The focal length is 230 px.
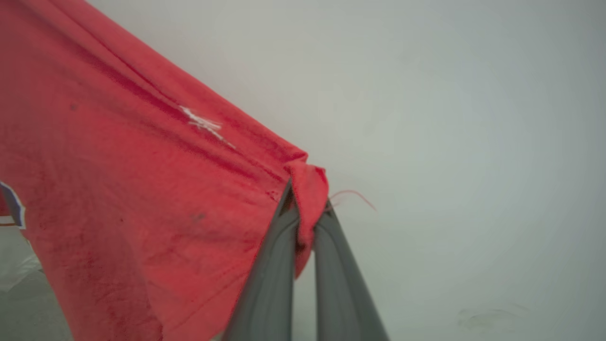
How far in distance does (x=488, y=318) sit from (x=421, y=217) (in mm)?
245

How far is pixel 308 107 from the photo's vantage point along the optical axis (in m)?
0.304

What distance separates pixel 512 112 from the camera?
0.884 feet

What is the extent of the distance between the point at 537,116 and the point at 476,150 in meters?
0.081

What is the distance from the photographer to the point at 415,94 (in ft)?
0.918

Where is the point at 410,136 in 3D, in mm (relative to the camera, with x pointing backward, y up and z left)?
(-296, 40, -141)

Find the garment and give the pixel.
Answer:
[142, 190]

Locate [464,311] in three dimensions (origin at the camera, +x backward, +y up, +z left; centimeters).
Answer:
(-38.1, -24.7, -28.0)

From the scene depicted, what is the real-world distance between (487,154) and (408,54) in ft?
0.533

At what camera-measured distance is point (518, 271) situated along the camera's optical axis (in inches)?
13.31

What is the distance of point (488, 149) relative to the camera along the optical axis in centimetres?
28.6

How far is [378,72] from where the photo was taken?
279mm

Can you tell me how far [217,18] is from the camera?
0.287 meters

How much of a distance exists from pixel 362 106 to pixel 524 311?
1.451ft

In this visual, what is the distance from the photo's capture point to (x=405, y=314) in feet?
1.321

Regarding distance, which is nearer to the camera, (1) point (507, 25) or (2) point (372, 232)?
(1) point (507, 25)

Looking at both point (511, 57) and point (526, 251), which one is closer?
point (511, 57)

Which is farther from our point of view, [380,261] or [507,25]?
[380,261]
